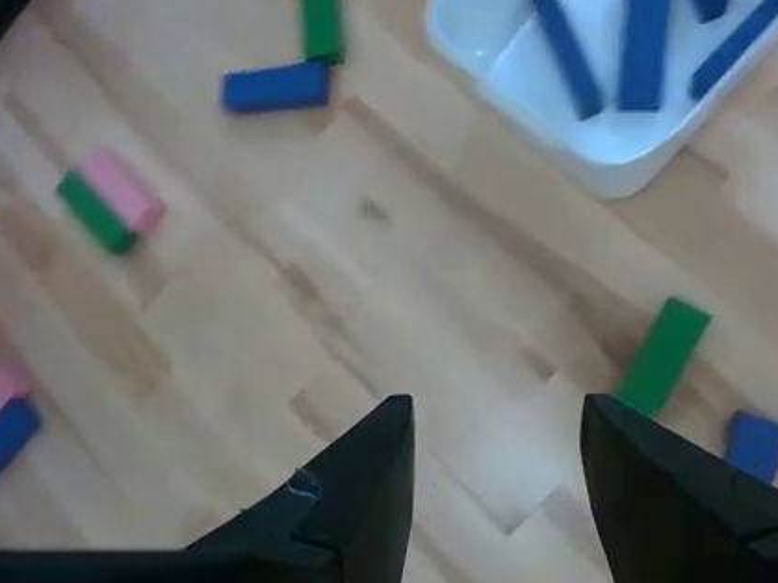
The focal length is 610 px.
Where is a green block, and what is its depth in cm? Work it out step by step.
Location: (682, 323)
Opposite edges: (641, 345), (685, 369)
Span in pixels = sqrt((685 - 641)^2 + (369 - 345)^2) = 50 px
Actual span: about 2.5 cm
Distance from the camera = focal length * actual span / span in pixels = 610 * 2.5 / 50 = 30.5 cm
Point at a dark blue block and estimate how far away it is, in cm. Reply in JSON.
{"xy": [0, 440], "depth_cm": 43.1}
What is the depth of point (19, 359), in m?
0.450
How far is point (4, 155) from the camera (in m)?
0.480
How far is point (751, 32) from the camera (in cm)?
31.0
